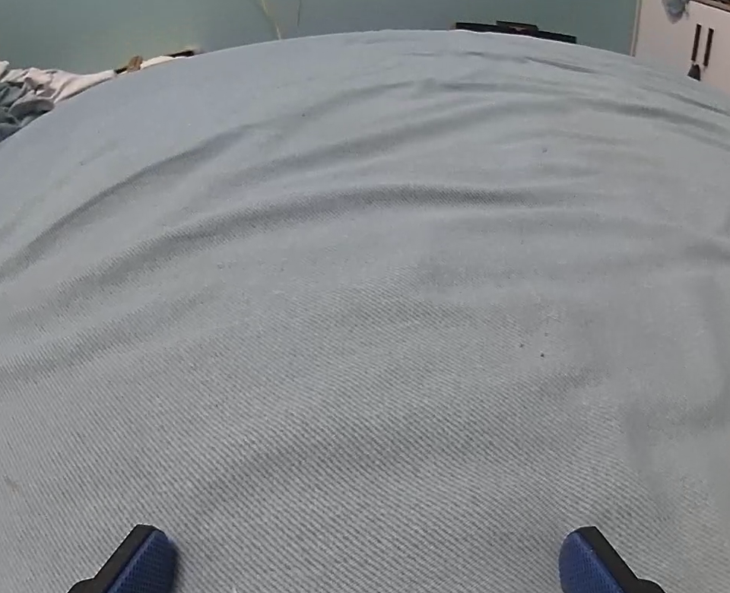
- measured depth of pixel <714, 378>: 13.0 cm
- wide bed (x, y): <374, 271>
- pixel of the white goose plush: not in view
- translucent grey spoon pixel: not in frame
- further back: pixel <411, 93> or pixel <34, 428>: pixel <411, 93>
